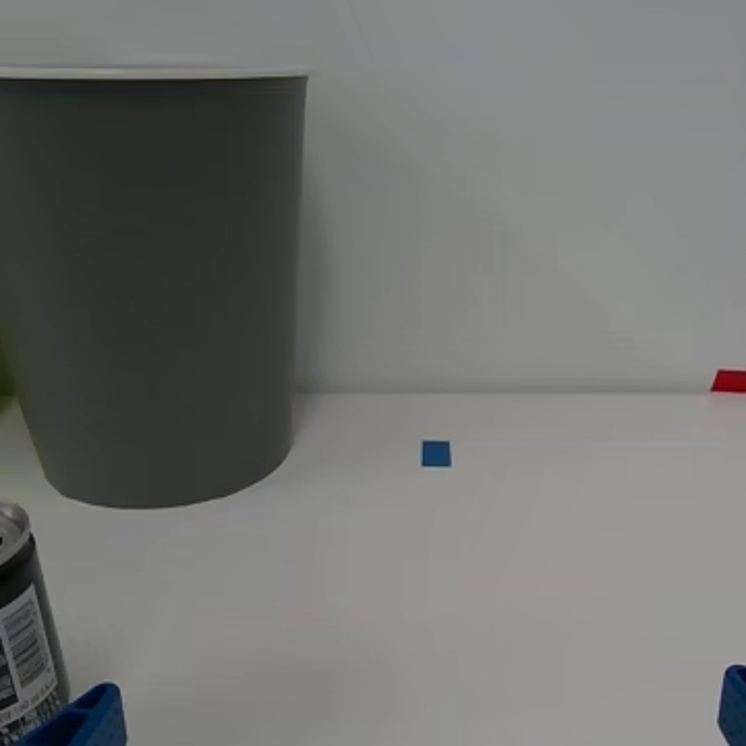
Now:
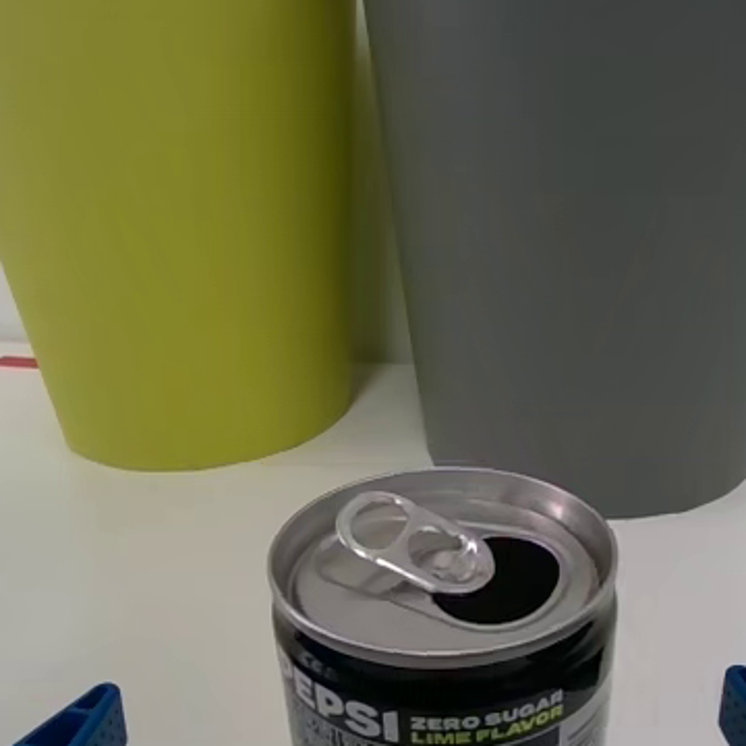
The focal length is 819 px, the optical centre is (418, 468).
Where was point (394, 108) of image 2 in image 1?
out of view
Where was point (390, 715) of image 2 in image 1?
out of view
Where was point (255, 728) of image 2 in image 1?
out of view
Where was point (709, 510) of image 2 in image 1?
[247, 494]
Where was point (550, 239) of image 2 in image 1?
[91, 320]
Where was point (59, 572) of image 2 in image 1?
out of view
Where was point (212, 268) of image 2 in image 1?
out of view
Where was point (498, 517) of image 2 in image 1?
out of view
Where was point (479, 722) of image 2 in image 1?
out of view
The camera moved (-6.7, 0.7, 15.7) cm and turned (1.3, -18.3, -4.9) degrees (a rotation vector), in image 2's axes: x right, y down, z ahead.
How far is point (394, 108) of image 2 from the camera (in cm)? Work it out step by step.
Match in image 1: out of view, so can't triangulate
Estimated depth ≈ 29.7 cm
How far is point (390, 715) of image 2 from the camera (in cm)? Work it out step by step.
Match in image 1: out of view, so can't triangulate
Estimated depth ≈ 10.5 cm
